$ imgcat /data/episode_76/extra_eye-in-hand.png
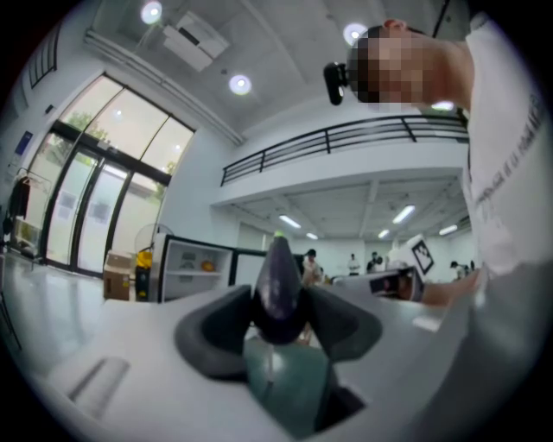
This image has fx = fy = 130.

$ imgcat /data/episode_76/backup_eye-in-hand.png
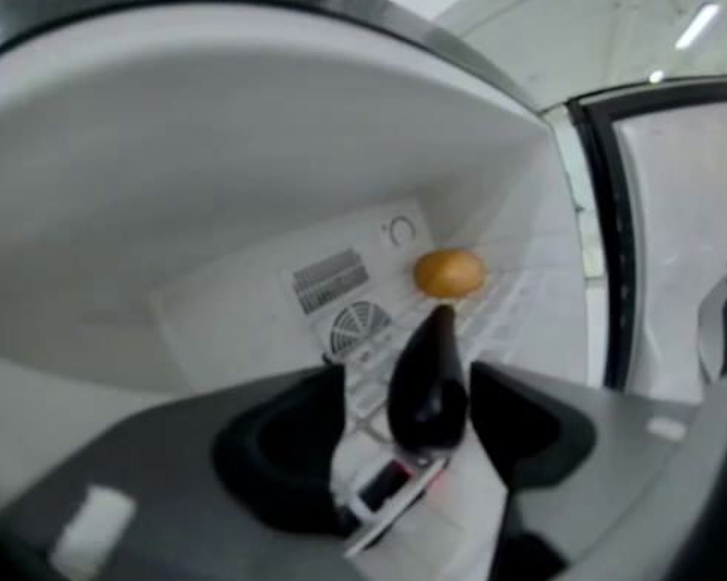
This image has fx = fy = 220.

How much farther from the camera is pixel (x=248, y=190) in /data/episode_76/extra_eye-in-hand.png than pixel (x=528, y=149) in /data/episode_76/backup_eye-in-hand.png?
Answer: 8.3 feet
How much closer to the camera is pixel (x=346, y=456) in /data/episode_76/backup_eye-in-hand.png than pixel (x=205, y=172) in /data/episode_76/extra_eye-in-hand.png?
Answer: 10.0 feet
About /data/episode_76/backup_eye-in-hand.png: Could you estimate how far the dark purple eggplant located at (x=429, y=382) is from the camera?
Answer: ~0.3 feet
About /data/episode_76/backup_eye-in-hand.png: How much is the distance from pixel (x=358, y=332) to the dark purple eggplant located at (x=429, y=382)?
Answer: ~0.5 feet
